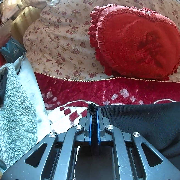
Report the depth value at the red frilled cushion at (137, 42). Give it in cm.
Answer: Maybe 19.9 cm.
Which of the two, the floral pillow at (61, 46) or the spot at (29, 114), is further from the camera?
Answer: I'd go with the floral pillow at (61, 46).
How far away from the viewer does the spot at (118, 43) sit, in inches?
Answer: That's 8.6 in.
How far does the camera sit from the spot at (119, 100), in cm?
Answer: Roughly 19.9 cm.
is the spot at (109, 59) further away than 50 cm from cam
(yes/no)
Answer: No
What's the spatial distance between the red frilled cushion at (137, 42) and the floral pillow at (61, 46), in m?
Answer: The distance is about 0.348 m.
